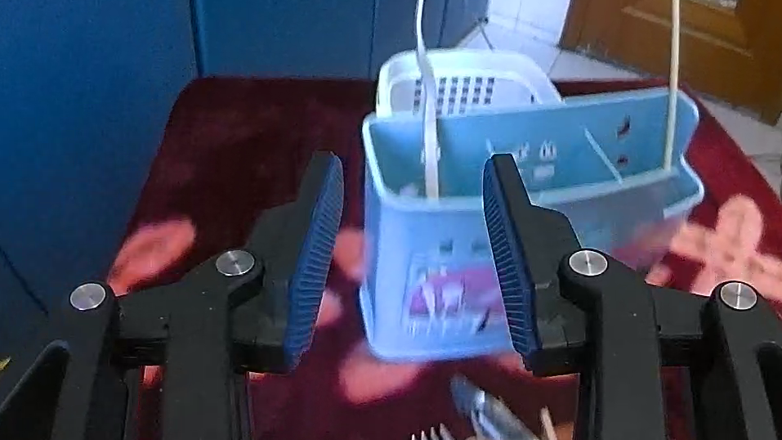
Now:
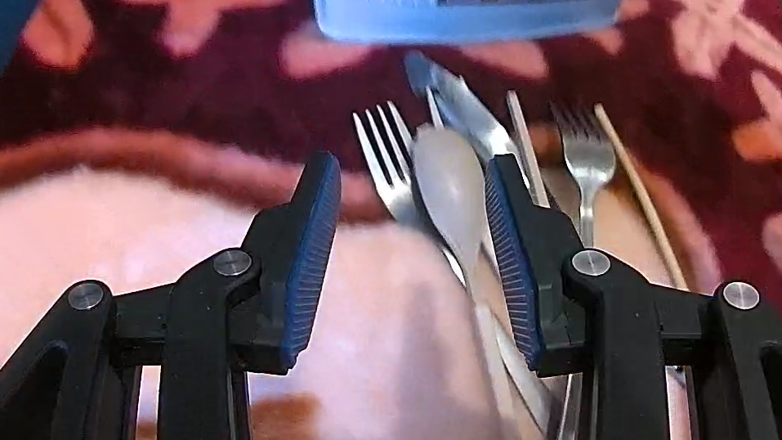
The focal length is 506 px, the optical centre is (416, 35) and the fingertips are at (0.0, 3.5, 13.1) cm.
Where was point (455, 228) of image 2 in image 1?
out of view
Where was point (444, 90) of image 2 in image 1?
[486, 410]
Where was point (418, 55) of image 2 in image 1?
[462, 378]
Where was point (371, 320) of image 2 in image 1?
out of view
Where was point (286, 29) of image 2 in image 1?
[341, 353]
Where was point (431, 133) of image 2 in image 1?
out of view
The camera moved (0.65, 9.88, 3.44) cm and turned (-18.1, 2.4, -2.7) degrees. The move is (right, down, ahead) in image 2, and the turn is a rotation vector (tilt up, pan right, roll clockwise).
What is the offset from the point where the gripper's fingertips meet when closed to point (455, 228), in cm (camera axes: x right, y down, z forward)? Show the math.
Match in image 1: out of view, so can't triangulate
Depth by eye: about 18.7 cm
Right of the camera: about 1.5 cm
Down from the camera: about 7.5 cm
From the fingertips = (right, down, depth) - fingertips = (1.5, 7.5, 18.7) - (0.0, 3.5, 13.1) = (1.5, 4.0, 5.6) cm
Between the fingers? no
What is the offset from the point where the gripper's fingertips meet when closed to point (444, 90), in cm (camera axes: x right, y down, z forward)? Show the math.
Match in image 1: (486, 410)
Lens distortion: too large to triangulate
Depth by eye: about 22.6 cm
Right of the camera = (x - centre x) * depth / focal length = (444 - 416) * 22.6 / 506 = 1.3 cm
Down from the camera = (y - centre y) * depth / focal length = (90 - 35) * 22.6 / 506 = 2.5 cm
From the fingertips = (right, down, depth) - fingertips = (1.3, 2.5, 22.6) - (0.0, 3.5, 13.1) = (1.3, -1.0, 9.5) cm
Between the fingers? no
